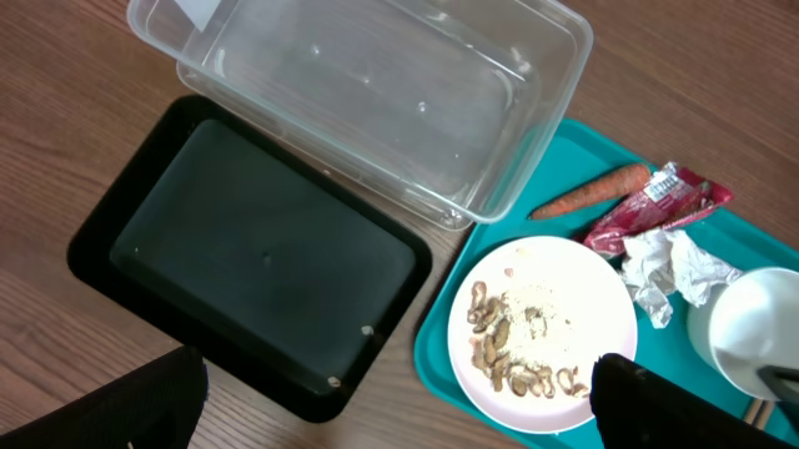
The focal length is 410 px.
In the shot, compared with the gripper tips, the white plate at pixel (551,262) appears higher.
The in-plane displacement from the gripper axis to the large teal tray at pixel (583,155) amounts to 18.9 centimeters to the right and 4.6 centimeters down.
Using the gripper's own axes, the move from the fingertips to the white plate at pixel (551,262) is 14.9 centimeters to the right, 13.7 centimeters down and 27.3 centimeters forward.
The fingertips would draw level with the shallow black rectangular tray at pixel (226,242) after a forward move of 26.4 centimeters.
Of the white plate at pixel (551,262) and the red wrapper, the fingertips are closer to the white plate.
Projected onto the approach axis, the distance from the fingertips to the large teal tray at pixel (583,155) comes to 33.8 centimeters.
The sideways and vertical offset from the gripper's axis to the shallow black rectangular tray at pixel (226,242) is 16.3 centimeters to the left and 11.0 centimeters down.
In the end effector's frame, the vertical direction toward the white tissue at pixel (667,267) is down.
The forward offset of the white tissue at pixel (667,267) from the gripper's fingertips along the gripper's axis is 25.4 centimeters.
